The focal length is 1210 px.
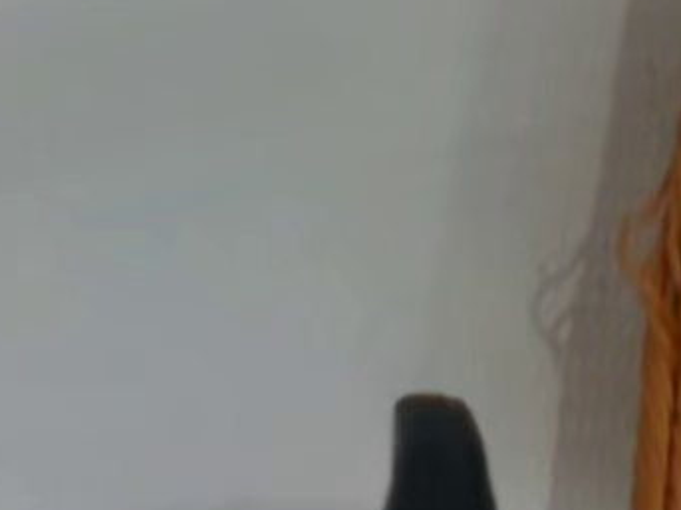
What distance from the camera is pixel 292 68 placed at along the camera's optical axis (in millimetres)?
488

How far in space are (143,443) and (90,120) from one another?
0.13 meters

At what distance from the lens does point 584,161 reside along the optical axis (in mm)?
474

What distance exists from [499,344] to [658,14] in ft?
0.49

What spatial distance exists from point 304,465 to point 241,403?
0.106ft

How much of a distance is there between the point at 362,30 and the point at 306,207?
0.08 metres

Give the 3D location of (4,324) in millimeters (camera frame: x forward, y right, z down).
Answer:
(460, -128, 27)

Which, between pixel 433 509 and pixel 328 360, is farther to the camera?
pixel 328 360

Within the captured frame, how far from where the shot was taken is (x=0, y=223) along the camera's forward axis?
473 mm

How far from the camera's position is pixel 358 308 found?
18.08 inches

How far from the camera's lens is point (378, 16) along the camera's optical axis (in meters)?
0.49

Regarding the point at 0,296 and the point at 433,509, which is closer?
the point at 433,509

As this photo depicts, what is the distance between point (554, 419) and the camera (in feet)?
1.46

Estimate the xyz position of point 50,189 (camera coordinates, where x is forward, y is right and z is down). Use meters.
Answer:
(0.476, -0.115, -0.026)

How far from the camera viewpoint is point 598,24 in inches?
19.31

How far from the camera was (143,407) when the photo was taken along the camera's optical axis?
1.476ft

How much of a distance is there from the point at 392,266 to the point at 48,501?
153 millimetres

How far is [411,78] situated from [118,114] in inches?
4.69

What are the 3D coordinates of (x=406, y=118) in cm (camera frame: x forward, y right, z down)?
(48.2, 2.6, -5.5)

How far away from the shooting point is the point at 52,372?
1.491ft
